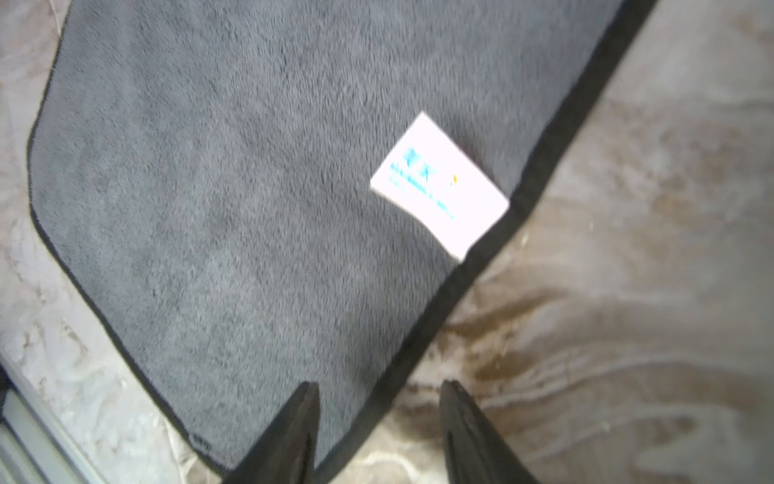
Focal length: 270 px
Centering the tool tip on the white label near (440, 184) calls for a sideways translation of 2.2 cm right.
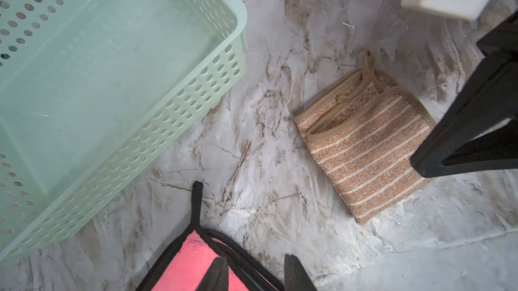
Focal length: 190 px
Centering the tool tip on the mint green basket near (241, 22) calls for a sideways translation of 1.4 cm left.
